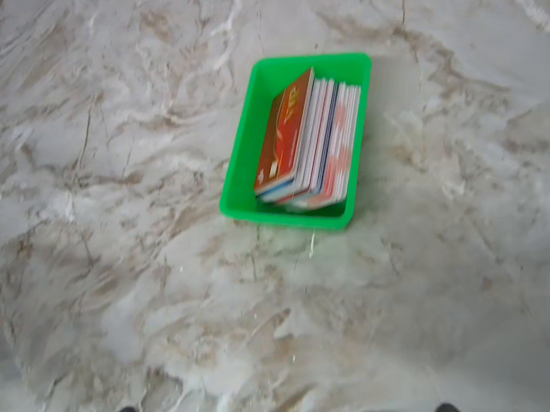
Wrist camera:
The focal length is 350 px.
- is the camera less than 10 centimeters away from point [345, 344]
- Nope
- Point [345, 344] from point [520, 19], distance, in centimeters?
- 27.5 centimeters
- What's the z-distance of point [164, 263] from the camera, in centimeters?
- 29.7 centimeters
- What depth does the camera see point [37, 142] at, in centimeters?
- 40.7 centimeters
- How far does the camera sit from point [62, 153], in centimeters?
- 38.9 centimeters
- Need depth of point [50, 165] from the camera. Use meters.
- 0.387 meters
